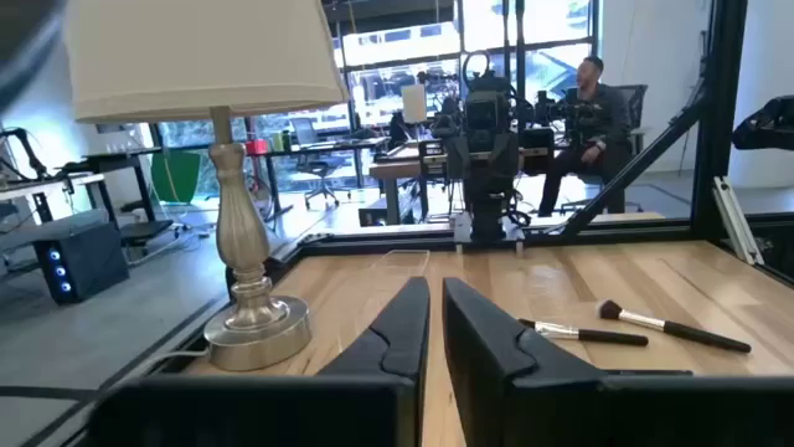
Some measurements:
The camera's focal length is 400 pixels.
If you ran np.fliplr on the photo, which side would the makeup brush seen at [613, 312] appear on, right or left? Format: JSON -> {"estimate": "left"}
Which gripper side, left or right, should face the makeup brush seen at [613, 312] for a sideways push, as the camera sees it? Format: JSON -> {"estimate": "right"}
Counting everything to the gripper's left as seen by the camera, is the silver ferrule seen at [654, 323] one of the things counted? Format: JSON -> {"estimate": "no"}
